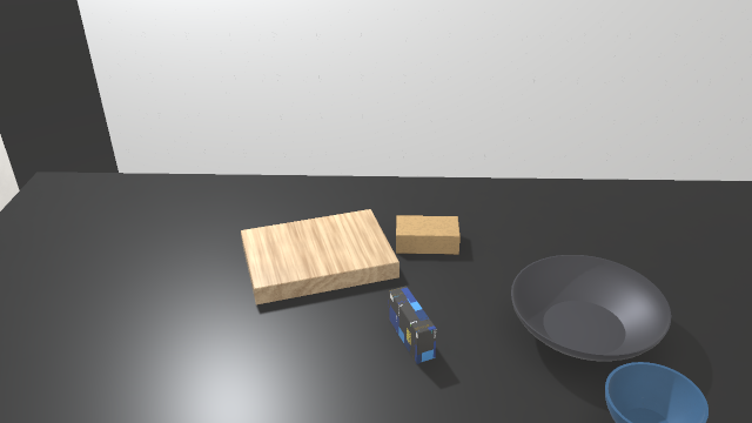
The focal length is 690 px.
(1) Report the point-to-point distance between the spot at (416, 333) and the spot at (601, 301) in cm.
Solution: 23.2 cm
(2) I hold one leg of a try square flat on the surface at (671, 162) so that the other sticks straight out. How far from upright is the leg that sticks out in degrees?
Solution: 90°
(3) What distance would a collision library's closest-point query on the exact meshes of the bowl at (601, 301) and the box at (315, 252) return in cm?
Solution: 14.1 cm
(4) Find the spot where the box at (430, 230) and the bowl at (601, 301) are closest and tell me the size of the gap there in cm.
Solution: 10.8 cm
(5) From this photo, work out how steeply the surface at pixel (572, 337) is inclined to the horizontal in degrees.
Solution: 0°
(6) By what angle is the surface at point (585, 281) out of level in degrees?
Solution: 39°
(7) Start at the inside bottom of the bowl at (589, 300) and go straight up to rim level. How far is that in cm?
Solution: 3.7 cm
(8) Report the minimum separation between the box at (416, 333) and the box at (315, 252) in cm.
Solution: 6.7 cm
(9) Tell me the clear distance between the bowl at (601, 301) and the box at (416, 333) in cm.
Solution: 8.8 cm
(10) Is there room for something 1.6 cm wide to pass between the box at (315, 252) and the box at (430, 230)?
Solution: nope
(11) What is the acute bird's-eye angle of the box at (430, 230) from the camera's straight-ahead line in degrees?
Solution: 87°
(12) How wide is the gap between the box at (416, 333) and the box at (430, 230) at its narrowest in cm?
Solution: 11.8 cm
